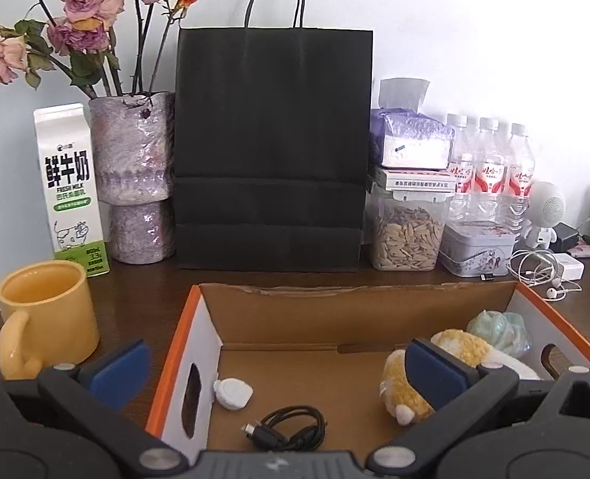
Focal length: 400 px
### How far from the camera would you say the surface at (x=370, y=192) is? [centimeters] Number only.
52.8

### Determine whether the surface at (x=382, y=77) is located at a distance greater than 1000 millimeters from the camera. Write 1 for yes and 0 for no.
0

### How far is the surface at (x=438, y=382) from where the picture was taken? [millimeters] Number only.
109

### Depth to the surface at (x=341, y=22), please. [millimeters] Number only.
541

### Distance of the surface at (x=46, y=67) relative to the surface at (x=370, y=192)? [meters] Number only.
0.458

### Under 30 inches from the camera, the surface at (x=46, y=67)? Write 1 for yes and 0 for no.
1

